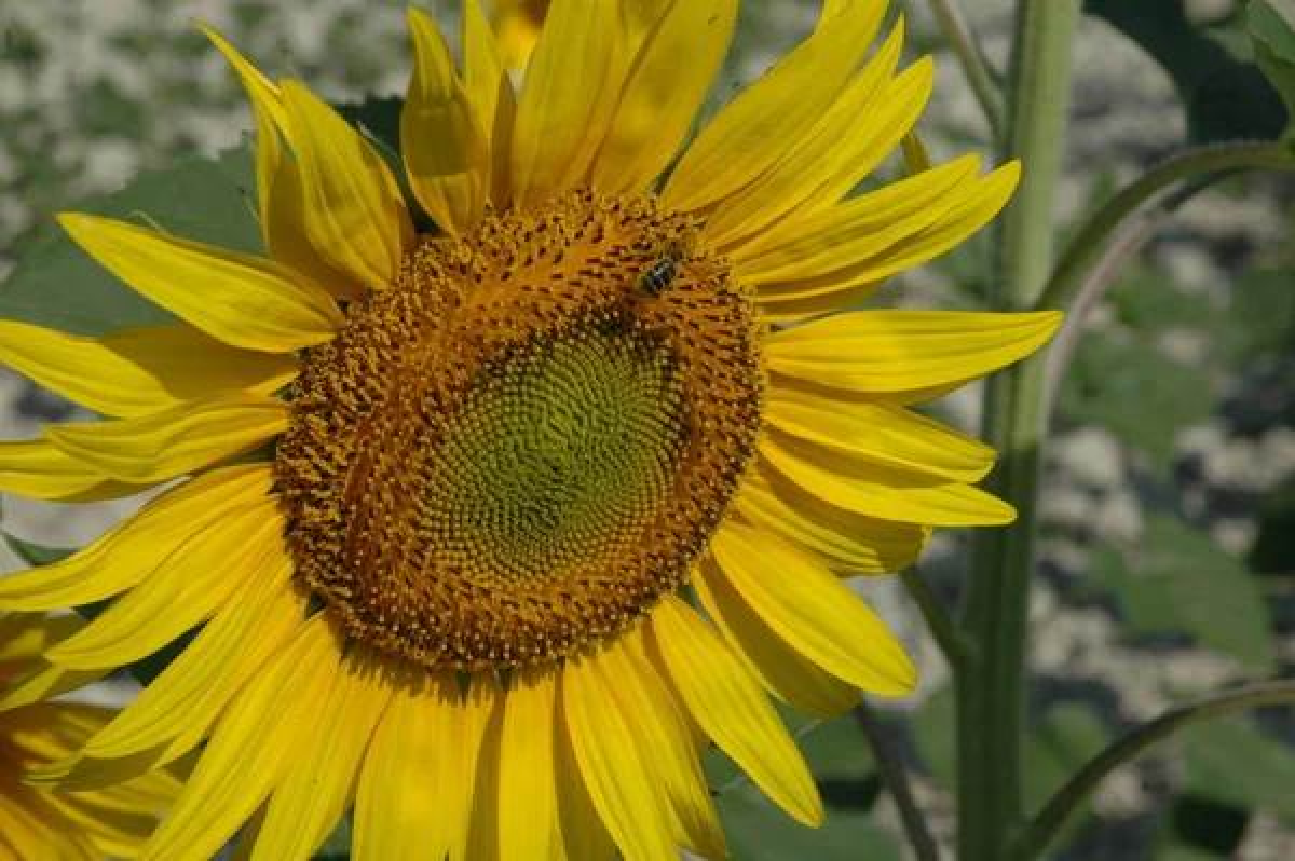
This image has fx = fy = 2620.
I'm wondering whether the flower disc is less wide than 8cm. no
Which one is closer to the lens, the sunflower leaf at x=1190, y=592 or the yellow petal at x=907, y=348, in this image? the yellow petal
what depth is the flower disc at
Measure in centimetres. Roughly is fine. 54cm
